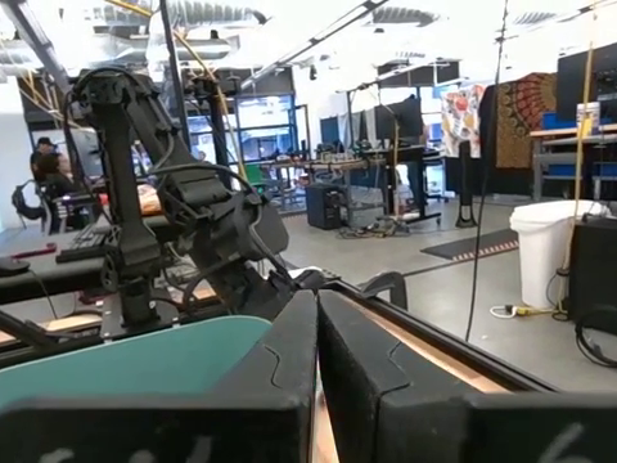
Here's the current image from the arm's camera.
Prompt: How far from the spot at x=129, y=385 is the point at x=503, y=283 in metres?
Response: 2.98 m

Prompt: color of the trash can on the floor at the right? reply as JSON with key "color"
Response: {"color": "white"}

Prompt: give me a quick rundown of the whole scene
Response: It's an indoor lab or workshop seen from a gripper, with its two dark fingers closed together in the foreground. A black robot arm stands on the left by a teal surface, and desks, monitors and cables fill the space behind. Someone is sitting at the far left, and a patterned cloth hangs at the back right.

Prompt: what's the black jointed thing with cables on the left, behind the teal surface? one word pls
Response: Robot

